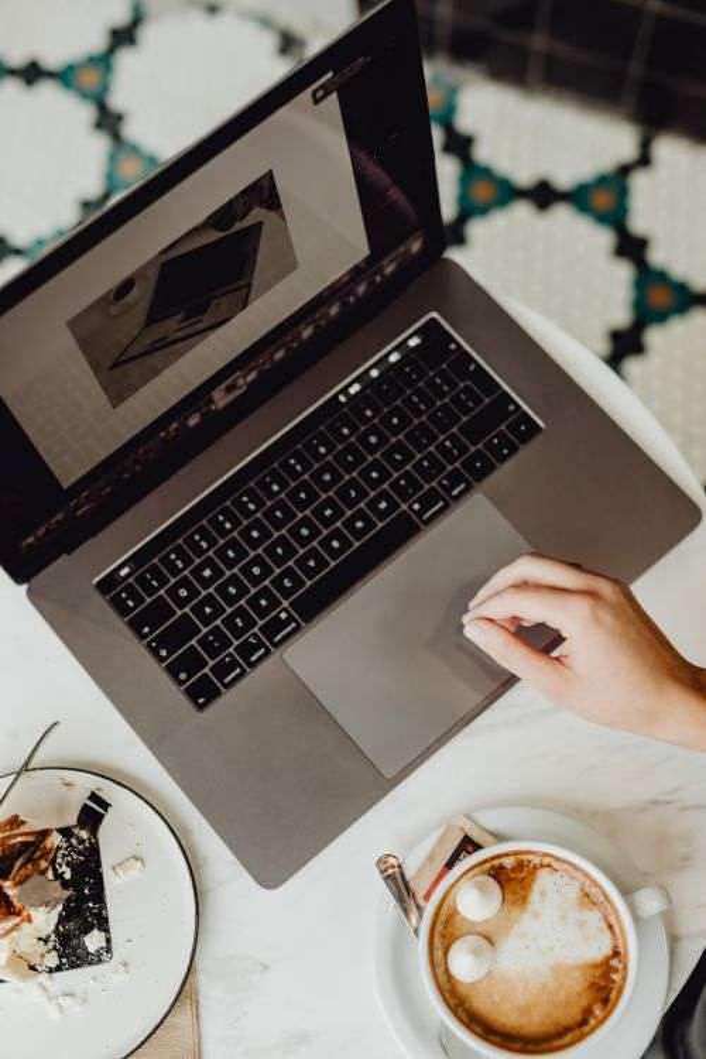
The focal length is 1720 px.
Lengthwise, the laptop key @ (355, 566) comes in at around 92 millimeters.
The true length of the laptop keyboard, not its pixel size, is 269 millimeters.
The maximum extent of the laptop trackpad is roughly 164 millimeters.
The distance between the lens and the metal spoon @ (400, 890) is 1010 millimeters.
